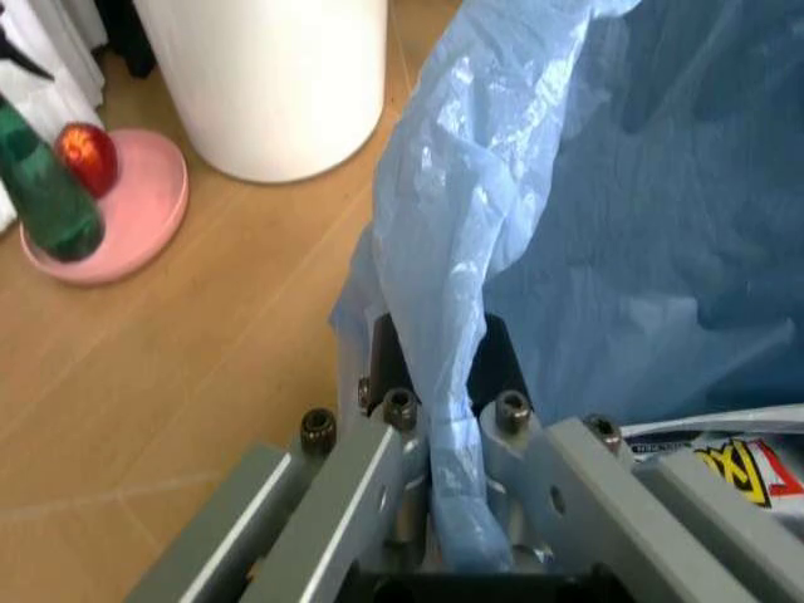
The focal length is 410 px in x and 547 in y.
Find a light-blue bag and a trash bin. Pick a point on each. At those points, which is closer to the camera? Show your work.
Light-blue bag: at (591, 175), depth ≈ 19.1 cm
Trash bin: at (274, 81), depth ≈ 50.5 cm
Compare the depths: 19.1 < 50.5
Answer: light-blue bag
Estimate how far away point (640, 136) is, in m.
0.18
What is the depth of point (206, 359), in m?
0.49
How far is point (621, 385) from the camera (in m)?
0.22
